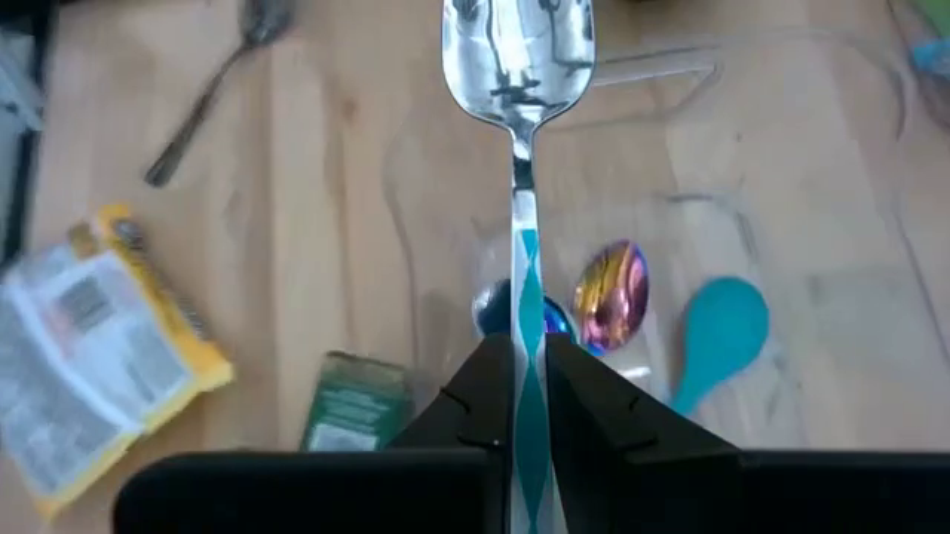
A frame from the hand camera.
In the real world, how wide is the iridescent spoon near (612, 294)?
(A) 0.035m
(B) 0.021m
A
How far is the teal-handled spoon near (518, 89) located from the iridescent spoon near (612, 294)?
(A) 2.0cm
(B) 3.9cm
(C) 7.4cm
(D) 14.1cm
D
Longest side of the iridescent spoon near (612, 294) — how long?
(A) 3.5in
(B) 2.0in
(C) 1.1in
B
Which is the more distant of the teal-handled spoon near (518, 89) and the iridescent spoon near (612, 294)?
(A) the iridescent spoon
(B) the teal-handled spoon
A
